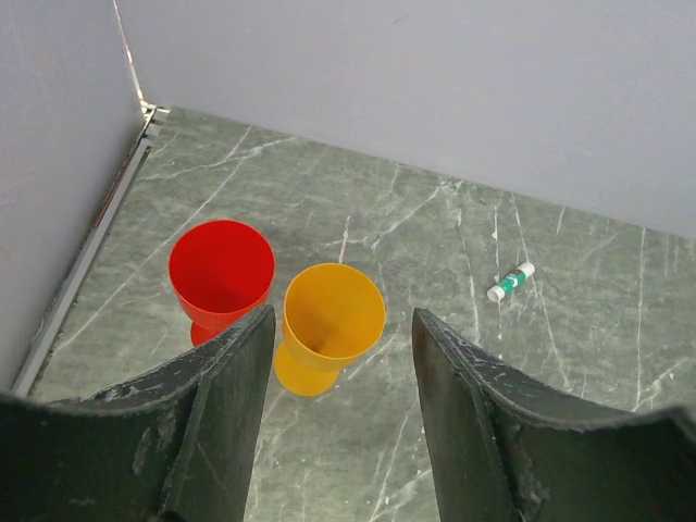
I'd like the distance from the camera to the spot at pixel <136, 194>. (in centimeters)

Depth: 53 centimeters.

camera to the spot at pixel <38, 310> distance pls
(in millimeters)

Looks like 463 millimeters.

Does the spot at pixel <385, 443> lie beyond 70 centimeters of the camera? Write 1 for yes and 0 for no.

0

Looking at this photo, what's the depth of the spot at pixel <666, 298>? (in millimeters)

The camera is 645 millimeters from the spot at pixel <666, 298>.

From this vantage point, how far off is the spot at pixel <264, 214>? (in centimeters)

The camera is 56 centimeters from the spot at pixel <264, 214>.

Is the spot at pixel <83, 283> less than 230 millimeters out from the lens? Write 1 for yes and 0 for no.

0

